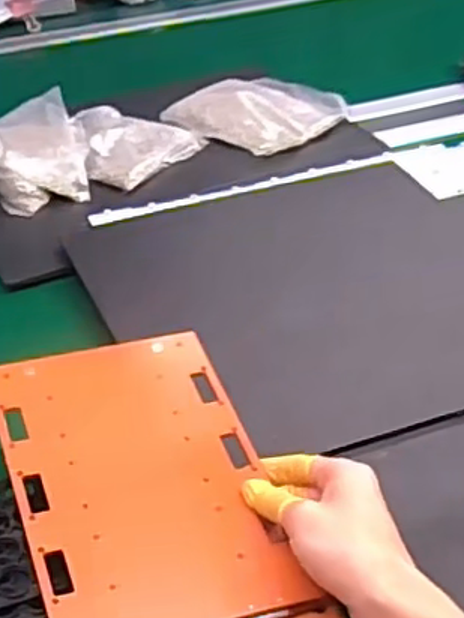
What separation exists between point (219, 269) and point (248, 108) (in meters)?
0.296

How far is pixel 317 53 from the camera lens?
2803 mm

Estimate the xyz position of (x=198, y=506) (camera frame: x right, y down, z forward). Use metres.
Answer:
(-0.020, 0.124, 0.517)

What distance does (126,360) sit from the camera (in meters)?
0.604

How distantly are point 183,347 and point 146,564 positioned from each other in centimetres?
18.6

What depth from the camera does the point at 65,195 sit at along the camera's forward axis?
922mm

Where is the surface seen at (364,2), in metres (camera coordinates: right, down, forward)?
(0.368, -0.873, 2.669)

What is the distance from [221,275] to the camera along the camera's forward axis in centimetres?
81.8

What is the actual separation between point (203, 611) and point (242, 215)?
501 mm

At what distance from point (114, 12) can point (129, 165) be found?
60.5 cm

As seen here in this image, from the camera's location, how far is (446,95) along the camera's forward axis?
1.209 metres

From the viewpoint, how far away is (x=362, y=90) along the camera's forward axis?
2.800m

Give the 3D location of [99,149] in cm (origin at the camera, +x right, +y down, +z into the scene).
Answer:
(-15.3, -18.0, 98.4)

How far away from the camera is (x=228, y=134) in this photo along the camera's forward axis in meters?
1.025

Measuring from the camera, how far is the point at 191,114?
1078 mm

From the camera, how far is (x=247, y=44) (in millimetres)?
2778

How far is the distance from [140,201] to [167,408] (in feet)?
1.280

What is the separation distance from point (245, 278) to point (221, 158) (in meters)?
0.214
